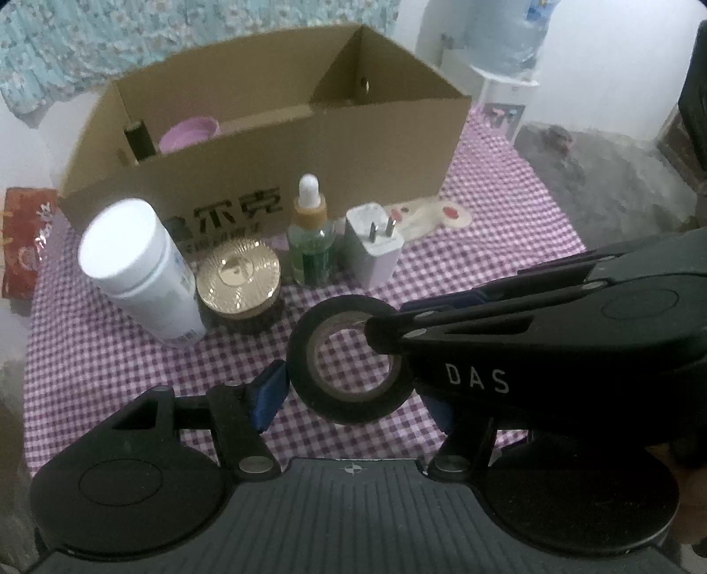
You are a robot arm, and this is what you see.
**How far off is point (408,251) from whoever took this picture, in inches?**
10.7

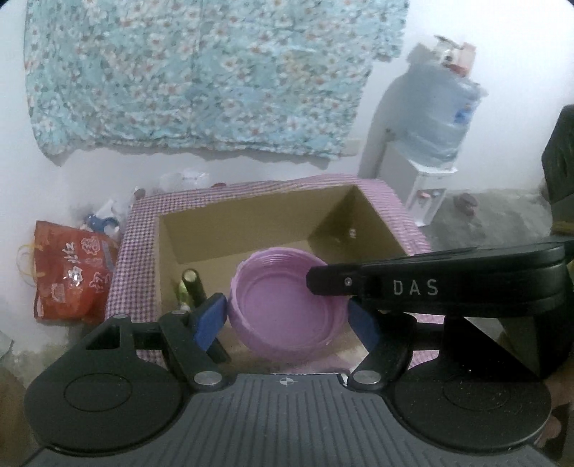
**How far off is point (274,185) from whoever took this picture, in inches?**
22.1

